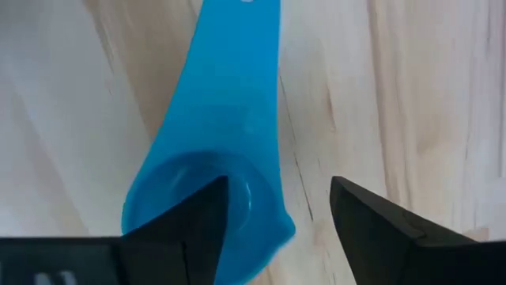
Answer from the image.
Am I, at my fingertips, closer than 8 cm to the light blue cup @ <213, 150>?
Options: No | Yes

Yes

